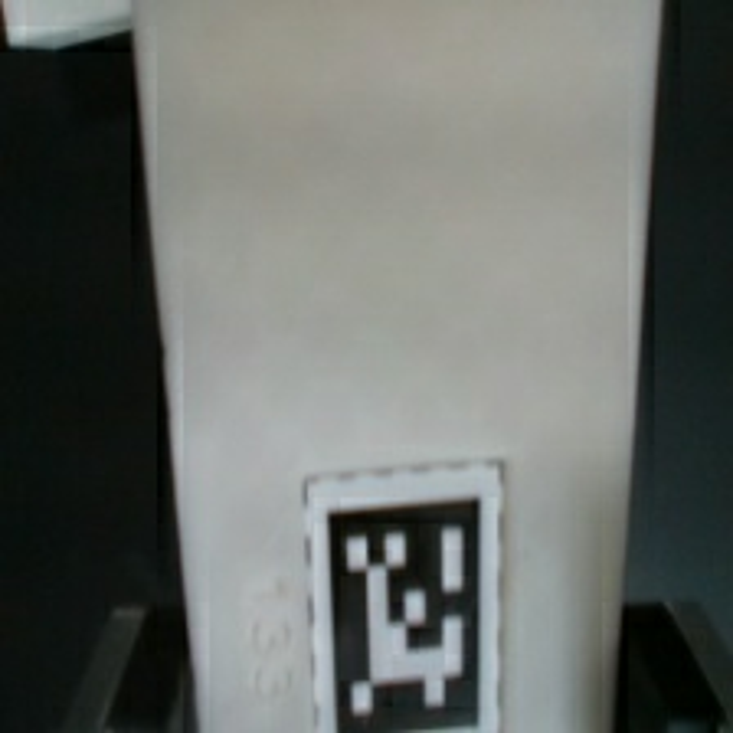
Q1. The point at column 672, row 207 — depth? Roughly is fine.
A1. 0.23 m

Q2. Estimate the true distance between the point at column 129, row 410 and the point at column 106, row 145. Roughly is fine.
A2. 0.07 m

Q3. distance camera the point at column 165, row 564
Roughly is fine.
A3. 0.25 m

Q4. Estimate the distance from the camera to the point at column 99, row 381. Roughly is fine.
A4. 0.23 m

Q5. the depth at the point at column 122, row 191? Roughly is fine.
A5. 0.22 m

